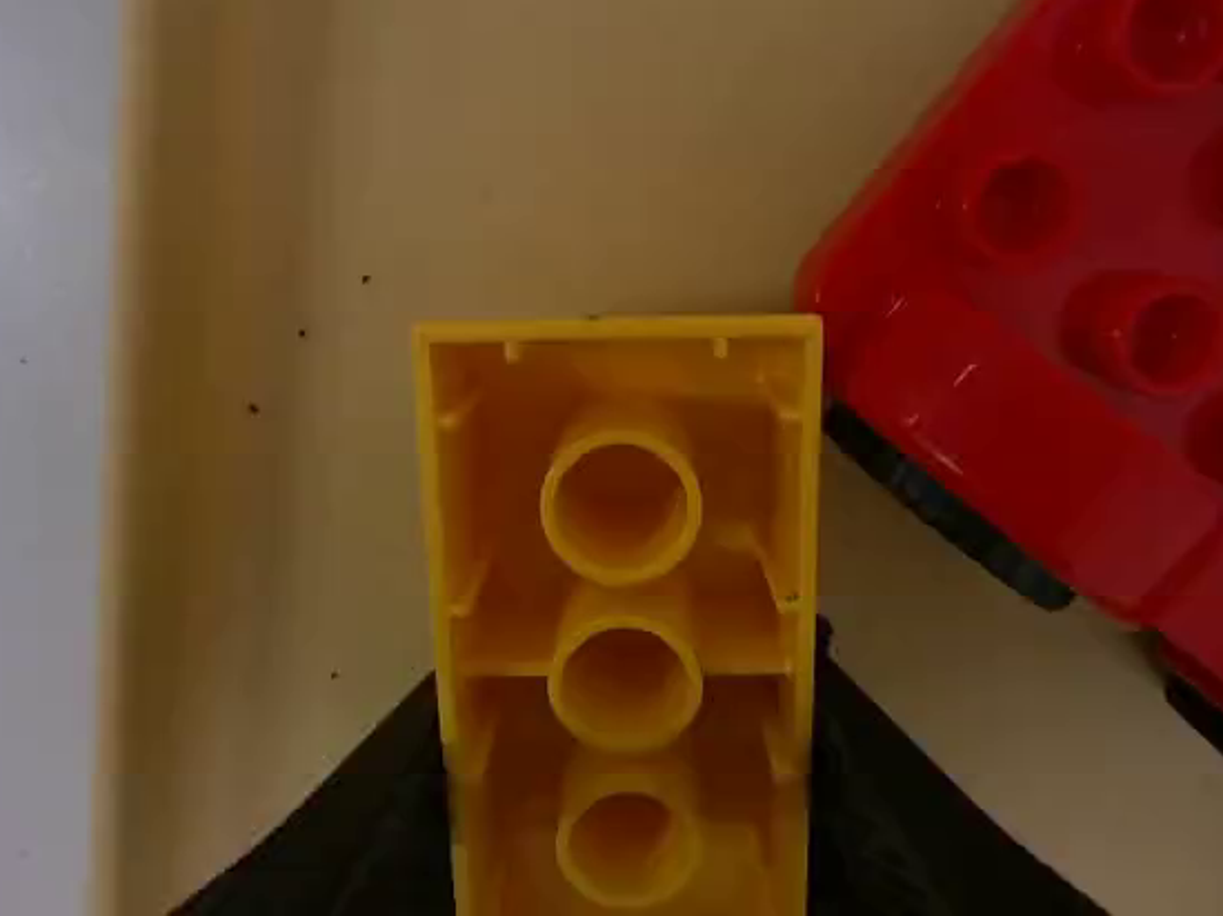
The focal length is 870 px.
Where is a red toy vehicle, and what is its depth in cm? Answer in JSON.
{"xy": [1077, 294], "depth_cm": 6.9}
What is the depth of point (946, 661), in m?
0.100
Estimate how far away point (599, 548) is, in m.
0.077
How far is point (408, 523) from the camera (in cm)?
9.6
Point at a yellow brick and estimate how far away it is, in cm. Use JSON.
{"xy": [625, 385], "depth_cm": 7.9}
